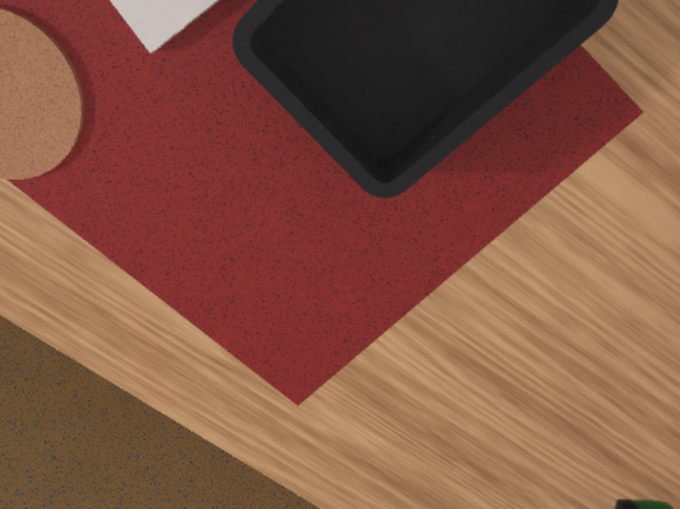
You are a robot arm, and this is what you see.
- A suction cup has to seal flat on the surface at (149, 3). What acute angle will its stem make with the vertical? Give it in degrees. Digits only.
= 0
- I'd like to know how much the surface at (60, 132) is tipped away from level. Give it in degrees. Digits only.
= 0
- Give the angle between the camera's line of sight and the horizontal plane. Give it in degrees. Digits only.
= 64
